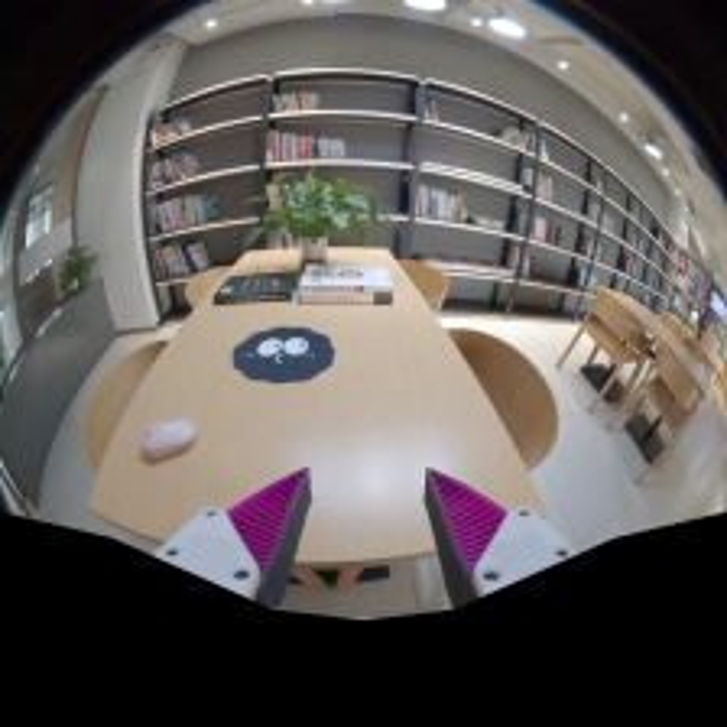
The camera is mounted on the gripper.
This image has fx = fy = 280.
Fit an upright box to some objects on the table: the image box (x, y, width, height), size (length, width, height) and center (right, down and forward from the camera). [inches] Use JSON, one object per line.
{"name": "pink computer mouse", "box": [140, 419, 55, 39], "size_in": [4.1, 1.6, 1.4], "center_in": [-11.9, 4.7, 13.9]}

